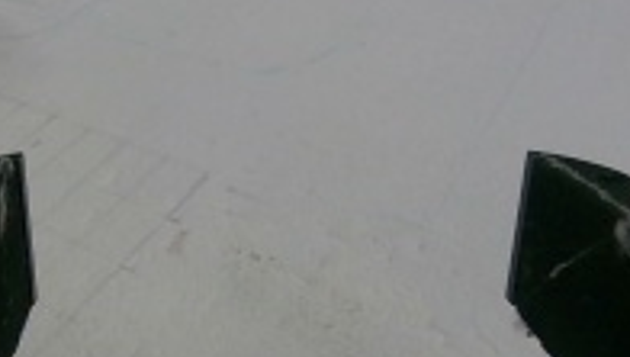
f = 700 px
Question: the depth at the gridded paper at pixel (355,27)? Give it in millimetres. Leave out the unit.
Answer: 312

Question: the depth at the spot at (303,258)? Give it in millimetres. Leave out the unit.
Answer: 215

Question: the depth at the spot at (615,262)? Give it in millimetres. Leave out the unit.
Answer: 87

